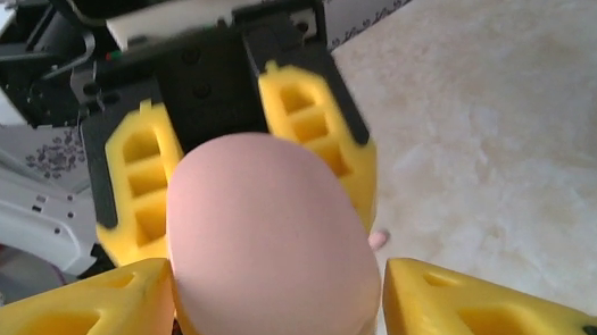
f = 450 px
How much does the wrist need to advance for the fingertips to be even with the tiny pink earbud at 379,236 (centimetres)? approx. 28.0 centimetres
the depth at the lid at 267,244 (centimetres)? approx. 8.6 centimetres
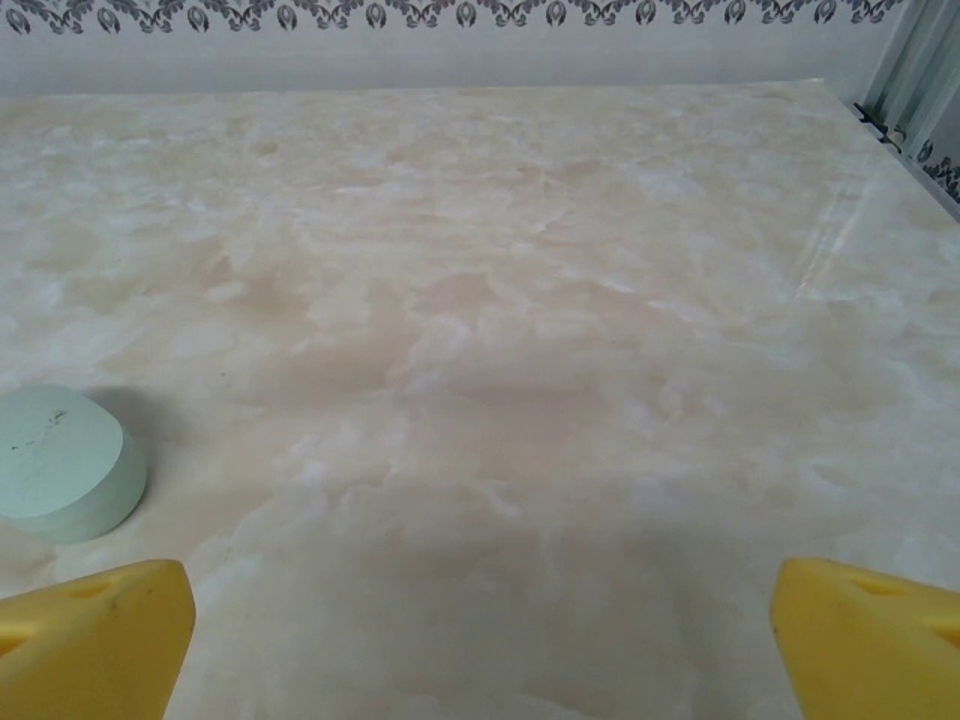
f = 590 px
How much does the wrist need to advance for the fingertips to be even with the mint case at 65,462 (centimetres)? approx. 7.7 centimetres
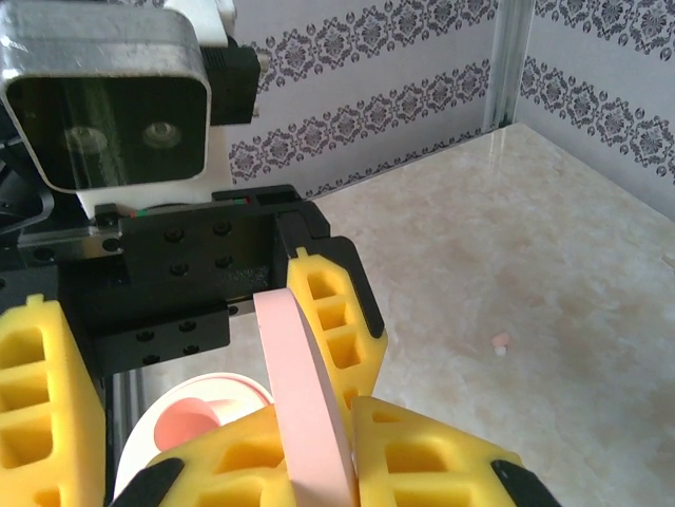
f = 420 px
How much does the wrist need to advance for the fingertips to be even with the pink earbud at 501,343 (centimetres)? approx. 30.7 centimetres
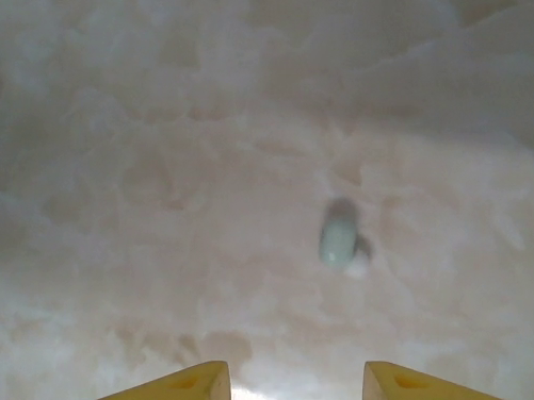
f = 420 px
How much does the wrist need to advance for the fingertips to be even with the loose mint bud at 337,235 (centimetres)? approx. 8.5 centimetres
